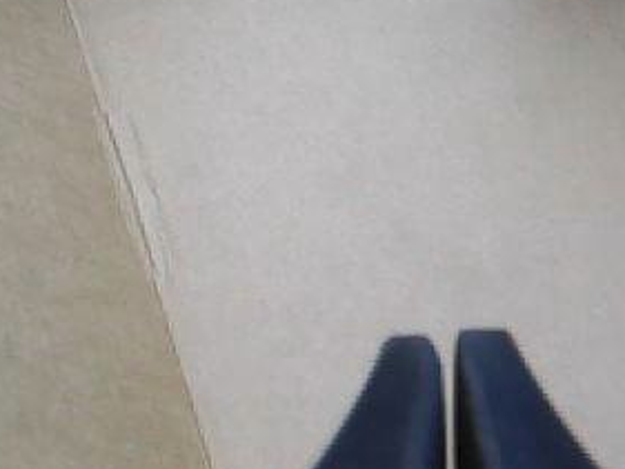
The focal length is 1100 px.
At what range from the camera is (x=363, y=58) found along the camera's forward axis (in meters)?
0.378

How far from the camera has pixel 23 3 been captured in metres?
0.380

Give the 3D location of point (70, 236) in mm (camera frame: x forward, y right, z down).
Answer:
(315, -66, 0)

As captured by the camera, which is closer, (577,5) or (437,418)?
(437,418)

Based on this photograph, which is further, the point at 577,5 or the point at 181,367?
the point at 577,5

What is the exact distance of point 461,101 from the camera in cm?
36.6

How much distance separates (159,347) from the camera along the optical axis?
0.312 meters

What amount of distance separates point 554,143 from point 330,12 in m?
0.096

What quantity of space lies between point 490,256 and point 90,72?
14.8 centimetres

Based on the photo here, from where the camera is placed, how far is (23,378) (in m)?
0.260

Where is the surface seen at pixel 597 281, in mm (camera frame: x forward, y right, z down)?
(323, 85, 14)

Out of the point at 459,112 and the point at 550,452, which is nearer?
the point at 550,452

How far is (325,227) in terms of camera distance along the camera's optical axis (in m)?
0.335

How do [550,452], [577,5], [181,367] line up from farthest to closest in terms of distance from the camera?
[577,5] → [181,367] → [550,452]

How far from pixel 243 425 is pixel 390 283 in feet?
0.194

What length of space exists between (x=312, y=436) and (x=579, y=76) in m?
0.161

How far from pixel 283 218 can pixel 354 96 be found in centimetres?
5.6

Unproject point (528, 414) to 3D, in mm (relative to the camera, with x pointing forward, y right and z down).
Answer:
(96, 19, 16)

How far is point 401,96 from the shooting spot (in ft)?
1.206

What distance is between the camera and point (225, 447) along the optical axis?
0.966 feet

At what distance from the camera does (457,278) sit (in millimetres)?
324

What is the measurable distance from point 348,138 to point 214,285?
68mm

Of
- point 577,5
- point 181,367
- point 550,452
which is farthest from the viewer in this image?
point 577,5
